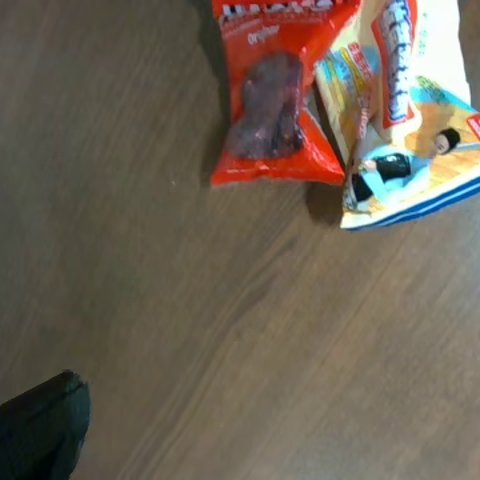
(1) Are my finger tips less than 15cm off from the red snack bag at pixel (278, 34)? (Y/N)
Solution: N
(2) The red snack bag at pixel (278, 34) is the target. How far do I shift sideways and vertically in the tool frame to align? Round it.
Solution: 1cm to the left, 8cm up
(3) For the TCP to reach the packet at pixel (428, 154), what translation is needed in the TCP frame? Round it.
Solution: 9cm to the right, 0cm up, 22cm forward
